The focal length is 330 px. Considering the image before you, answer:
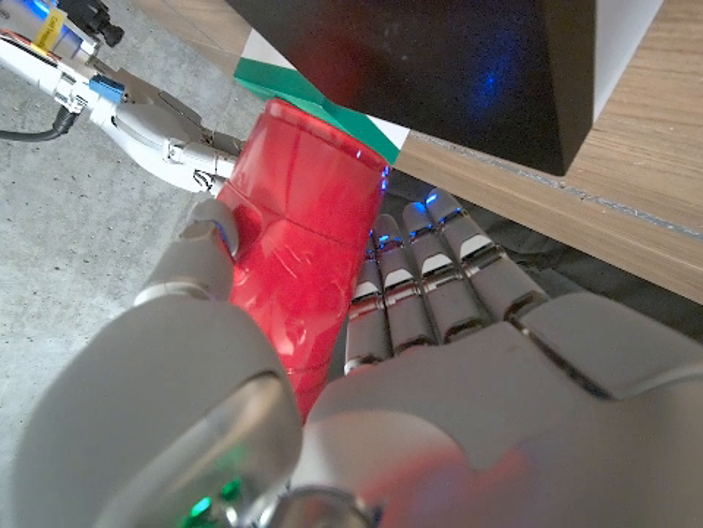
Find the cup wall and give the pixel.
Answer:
(296, 279)

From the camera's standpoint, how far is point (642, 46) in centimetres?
15.7

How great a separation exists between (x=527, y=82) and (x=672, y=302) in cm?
62.8

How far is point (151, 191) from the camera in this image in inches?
35.60

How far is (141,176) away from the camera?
872 mm

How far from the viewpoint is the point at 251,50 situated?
335 millimetres

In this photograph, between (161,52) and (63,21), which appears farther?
(161,52)

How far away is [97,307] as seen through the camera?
3.045ft

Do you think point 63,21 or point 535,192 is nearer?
point 63,21

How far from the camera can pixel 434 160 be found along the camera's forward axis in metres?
0.545

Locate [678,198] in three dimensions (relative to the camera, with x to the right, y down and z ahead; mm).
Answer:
(266, -49, 252)

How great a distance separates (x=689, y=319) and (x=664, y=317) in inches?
1.15

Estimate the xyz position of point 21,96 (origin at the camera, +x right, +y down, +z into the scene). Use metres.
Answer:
(-0.639, -0.298, 0.675)

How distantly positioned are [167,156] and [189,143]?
2.5cm

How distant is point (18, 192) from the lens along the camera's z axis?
731 mm

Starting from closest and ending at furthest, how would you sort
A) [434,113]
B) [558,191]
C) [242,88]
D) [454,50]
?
[454,50] < [434,113] < [558,191] < [242,88]

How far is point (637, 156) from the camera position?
0.233 meters

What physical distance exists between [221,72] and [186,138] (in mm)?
721
